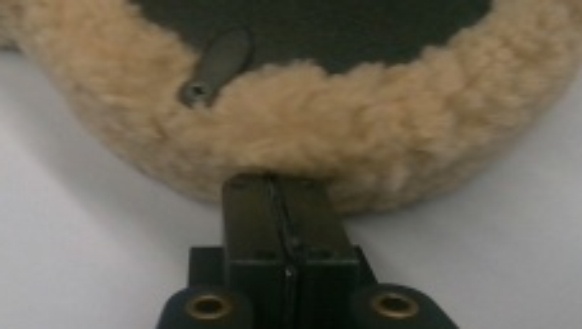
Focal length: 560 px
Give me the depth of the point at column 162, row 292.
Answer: From the lens, the point at column 162, row 292 is about 0.109 m away.
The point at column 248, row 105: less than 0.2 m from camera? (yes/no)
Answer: Yes.
